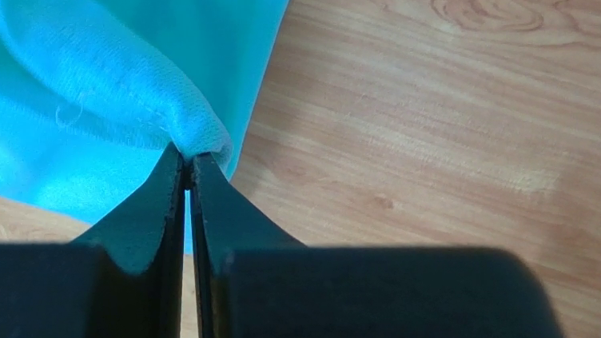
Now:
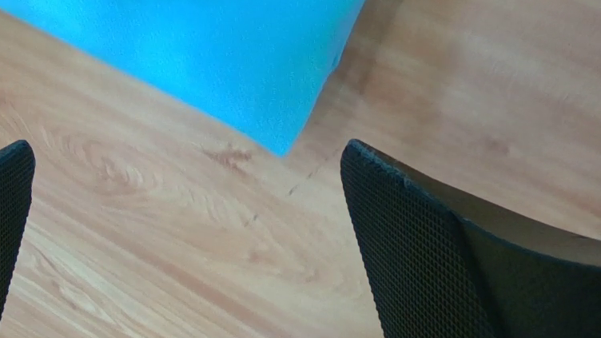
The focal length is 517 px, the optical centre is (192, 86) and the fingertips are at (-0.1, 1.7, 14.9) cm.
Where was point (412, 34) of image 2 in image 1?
[305, 121]
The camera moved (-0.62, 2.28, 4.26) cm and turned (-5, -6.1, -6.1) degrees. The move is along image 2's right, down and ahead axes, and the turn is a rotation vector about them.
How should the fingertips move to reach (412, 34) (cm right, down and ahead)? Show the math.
Match in image 1: (305, 121)
Lens distortion: small
With the camera's turn undone = (305, 121) rotated by (5, 6.1, 6.1) degrees = (362, 91)
Parallax in y = 91 - 34 = 57 px
Pixels from centre = 91 - 86 = 5 px
Depth = (focal length * move down - pixels from centre * move ahead) / parallax = (517 * 2.28 - 5 * 4.26) / 57 = (1178.76 - 21.3) / 57 = 1157.46 / 57 = 20.3 cm
Right of the camera = (x - centre x) * depth / focal length = (412 - 192) * 20.3 / 517 = 8.6 cm
Down from the camera = (y - centre y) * depth / focal length = (34 - 86) * 20.3 / 517 = -2.0 cm
Offset = (right, down, depth) - fingertips = (8.6, -2.0, 20.3) - (-0.1, 1.7, 14.9) = (8.7, -3.7, 5.4) cm
If I closed now, would that point be between the fingertips? no
